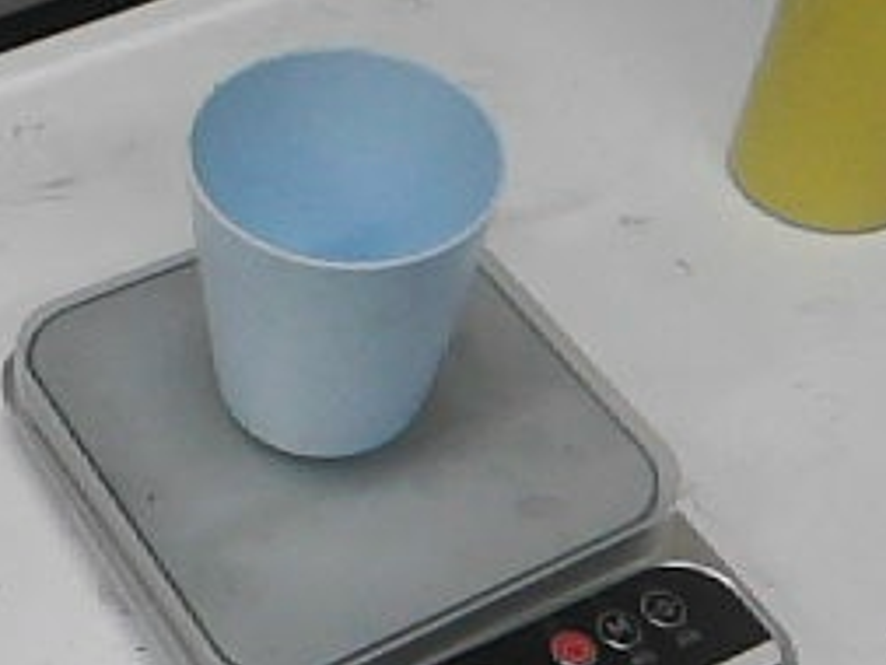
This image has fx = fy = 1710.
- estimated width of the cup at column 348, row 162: 7 centimetres
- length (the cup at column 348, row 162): 10 centimetres
